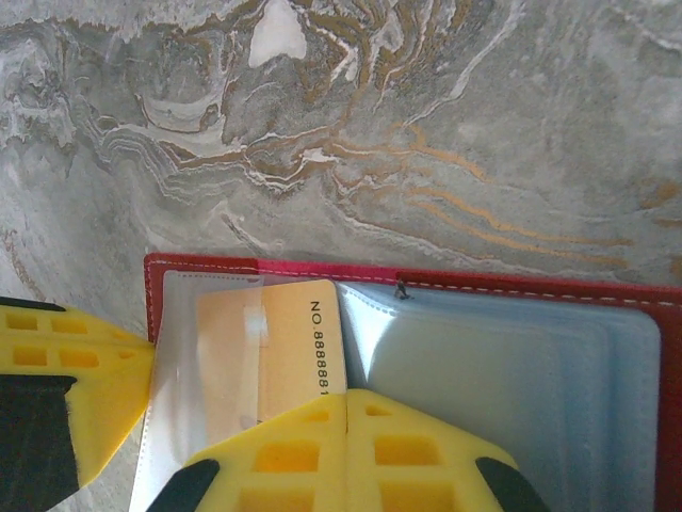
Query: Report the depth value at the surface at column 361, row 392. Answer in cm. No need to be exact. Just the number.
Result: 9
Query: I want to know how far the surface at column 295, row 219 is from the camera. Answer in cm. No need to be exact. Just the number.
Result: 11
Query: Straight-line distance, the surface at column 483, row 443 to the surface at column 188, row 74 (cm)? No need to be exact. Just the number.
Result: 14
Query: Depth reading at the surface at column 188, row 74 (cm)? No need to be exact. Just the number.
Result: 14
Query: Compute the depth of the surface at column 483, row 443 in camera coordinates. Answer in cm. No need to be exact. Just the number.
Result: 7
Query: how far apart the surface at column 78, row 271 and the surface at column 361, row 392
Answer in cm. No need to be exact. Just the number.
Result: 16
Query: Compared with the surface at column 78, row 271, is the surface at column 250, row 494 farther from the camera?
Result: No.
